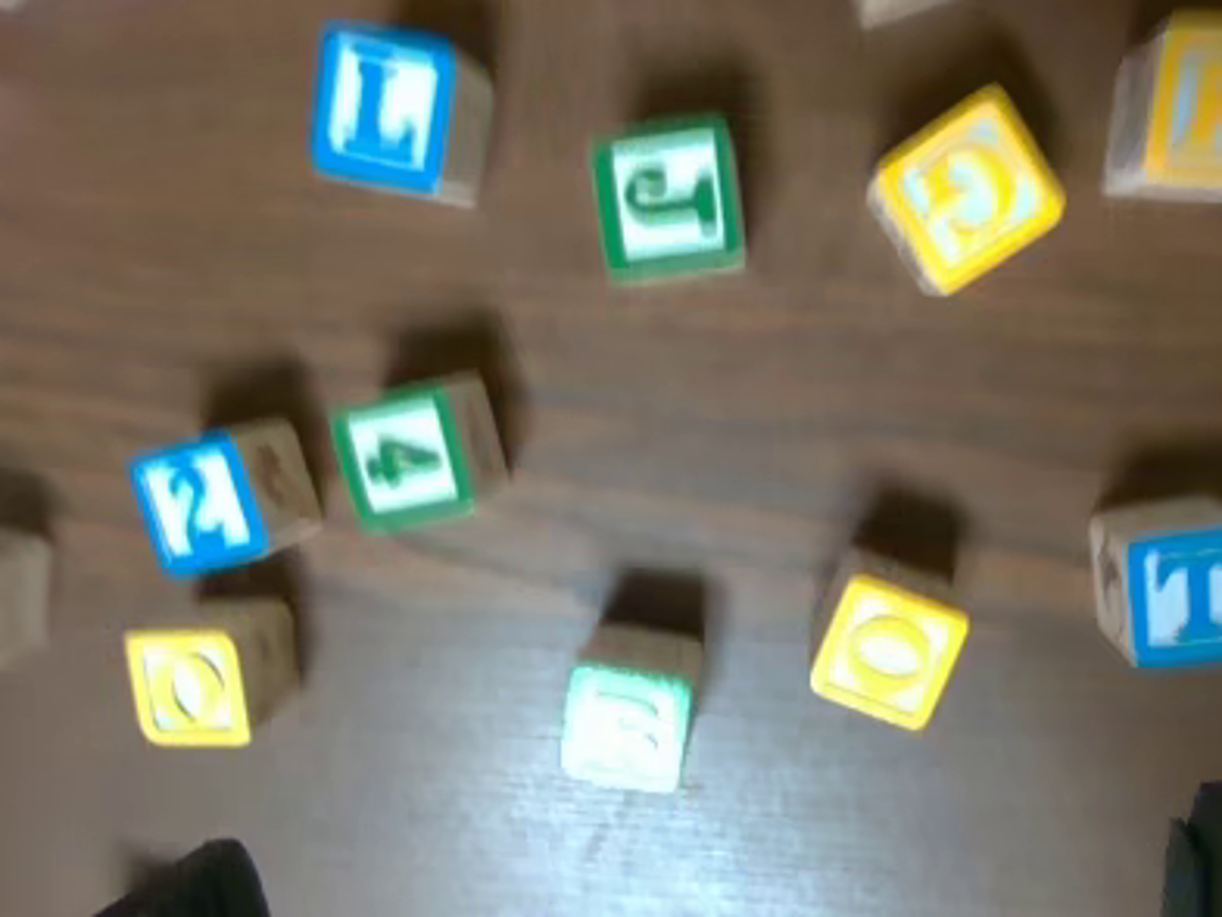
[request] Suppose someone exchanges the positions of the yellow block at column 896, row 634 and the yellow-faced cube at column 210, row 659; where would the yellow block at column 896, row 634 sit relative to the yellow-faced cube at column 210, row 659 in the photo, right or left?
[reply] left
[request] Moving rightward in the image from the yellow-faced cube at column 210, row 659, is the gripper heading away from or toward the yellow cube at column 964, row 188?
[reply] toward
[request] Is a left pan the correct fix for the yellow block at column 896, row 634 being off-centre?
[reply] no
